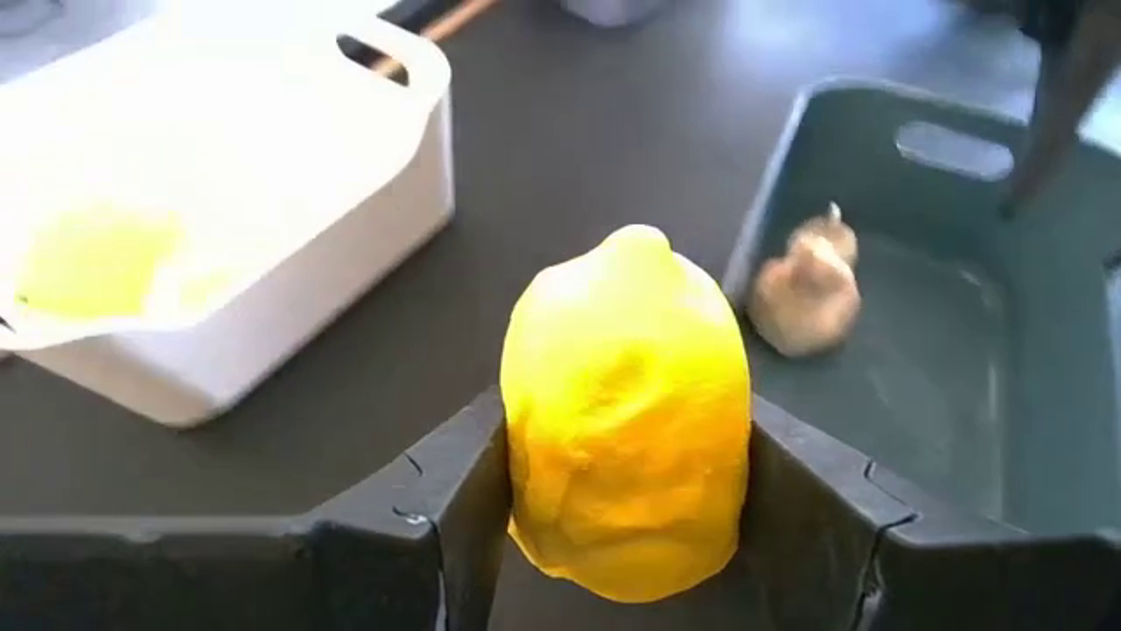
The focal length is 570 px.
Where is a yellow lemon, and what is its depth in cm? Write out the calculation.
Pixel: (624, 360)
Opposite edges: (507, 414), (748, 414)
Span in pixels = 748 − 507 = 241 px
Physical span ≈ 3.8 cm
Depth = focal length × physical span / span in pixels = 570 × 3.8 / 241 = 9.0 cm
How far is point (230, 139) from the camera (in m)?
0.313
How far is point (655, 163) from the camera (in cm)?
33.8
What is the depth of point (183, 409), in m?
0.229
